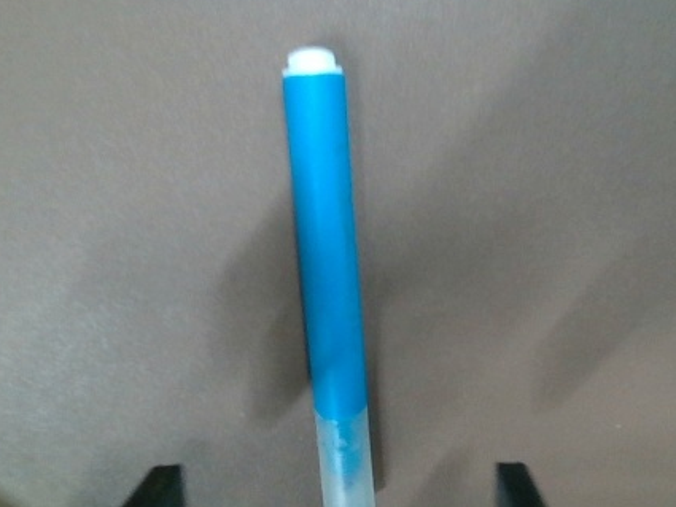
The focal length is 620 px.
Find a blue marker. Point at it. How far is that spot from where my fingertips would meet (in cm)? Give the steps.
Where the fingertips would meet: pixel (340, 482), depth: about 16.4 cm
Blue marker: pixel (315, 81), depth: about 15.0 cm
Forward = object depth - fingertip depth = 15.0 - 16.4 = -1.4 cm
Right of the fingertips: about -0.5 cm
Down from the fingertips: about -10.3 cm
Distance = sqrt(forward^2 + right^2 + down^2) = sqrt((-1.4)^2 + (-0.5)^2 + (-10.3)^2) = 10.4 cm
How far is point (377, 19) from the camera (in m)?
0.160
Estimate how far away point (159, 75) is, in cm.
16.1
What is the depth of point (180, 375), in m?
0.180
